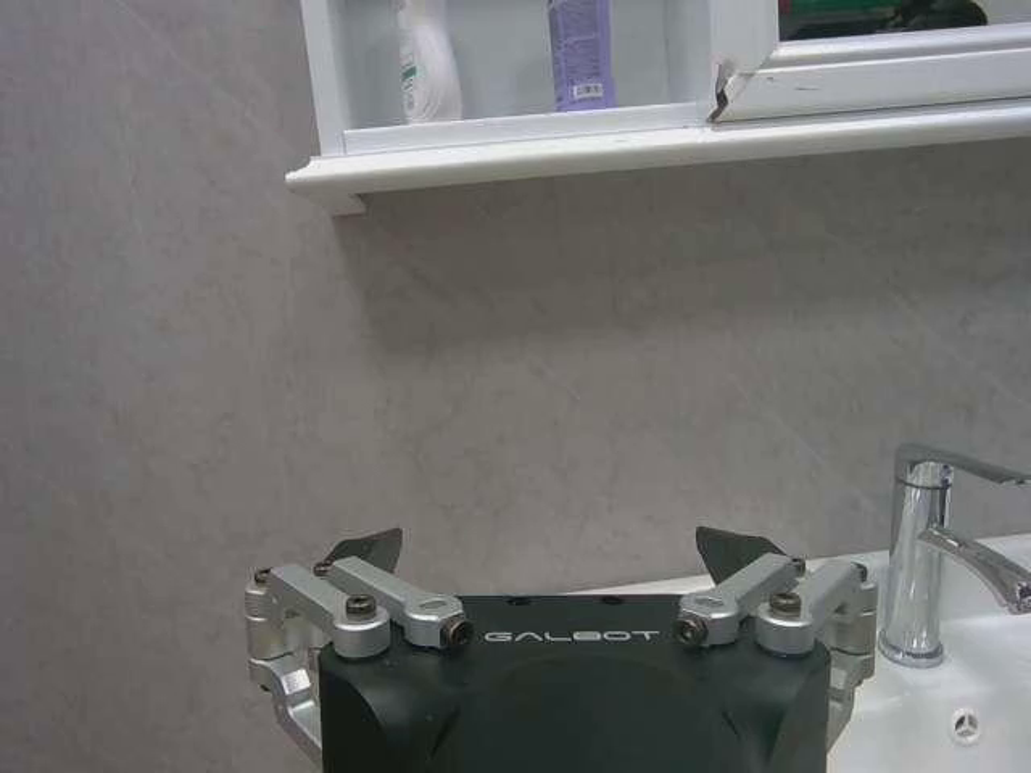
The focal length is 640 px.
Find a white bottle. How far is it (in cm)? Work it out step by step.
Pixel: (430, 89)
Edges: (401, 62), (453, 58)
Span in pixels = sqrt((453 - 401)^2 + (62 - 58)^2) = 52 px
Real span ≈ 3.7 cm
Depth = focal length * real span / span in pixels = 640 * 3.7 / 52 = 45.5 cm
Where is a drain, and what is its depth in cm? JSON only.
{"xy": [964, 728], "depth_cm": 51.6}
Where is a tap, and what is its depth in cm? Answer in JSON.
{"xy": [922, 535], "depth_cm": 53.1}
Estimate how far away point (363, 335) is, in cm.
56.1
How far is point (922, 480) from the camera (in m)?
0.521
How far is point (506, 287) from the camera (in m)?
0.561
